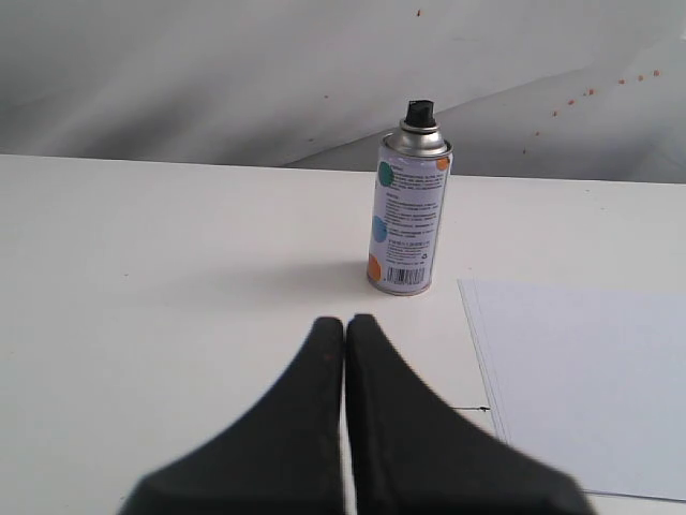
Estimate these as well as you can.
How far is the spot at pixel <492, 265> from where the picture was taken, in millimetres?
~512 millimetres.
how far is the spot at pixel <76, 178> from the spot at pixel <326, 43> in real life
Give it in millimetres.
~353 millimetres.
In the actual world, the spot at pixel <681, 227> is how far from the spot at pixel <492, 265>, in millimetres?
~253 millimetres.
